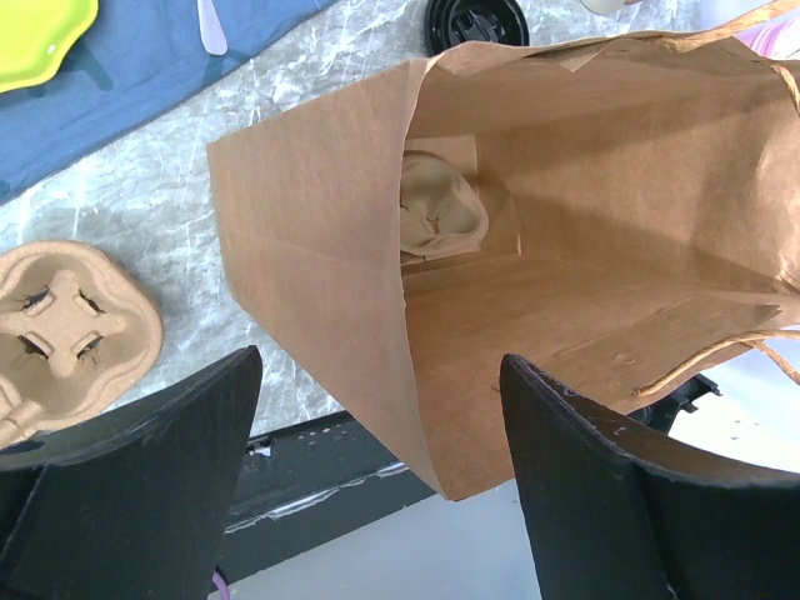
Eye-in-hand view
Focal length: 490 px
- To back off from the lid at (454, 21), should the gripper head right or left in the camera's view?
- Left.
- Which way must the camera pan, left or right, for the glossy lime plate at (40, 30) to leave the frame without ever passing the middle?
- Right.
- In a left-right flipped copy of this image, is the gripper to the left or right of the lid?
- Right.
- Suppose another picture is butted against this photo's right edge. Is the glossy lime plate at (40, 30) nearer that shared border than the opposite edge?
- No.
